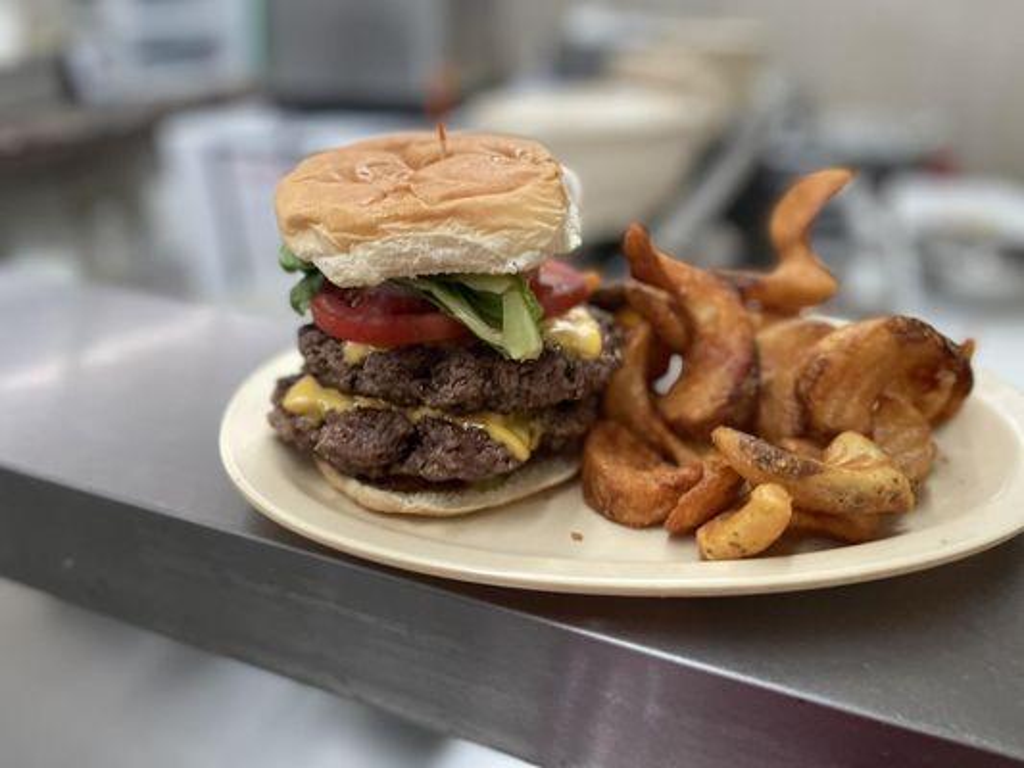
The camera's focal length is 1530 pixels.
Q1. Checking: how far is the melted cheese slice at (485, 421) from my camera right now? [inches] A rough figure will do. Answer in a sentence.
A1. From the viewpoint of this photo, the melted cheese slice at (485, 421) is 20 in away.

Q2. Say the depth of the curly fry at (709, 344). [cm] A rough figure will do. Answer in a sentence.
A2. The distance from the camera to the curly fry at (709, 344) is 54 cm.

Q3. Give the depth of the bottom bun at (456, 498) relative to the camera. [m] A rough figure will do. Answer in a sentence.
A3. Relative to the camera, the bottom bun at (456, 498) sits at a depth of 0.51 m.

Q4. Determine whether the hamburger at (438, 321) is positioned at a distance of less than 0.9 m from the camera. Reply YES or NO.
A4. YES

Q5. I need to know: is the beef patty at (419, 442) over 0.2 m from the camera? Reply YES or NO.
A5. YES

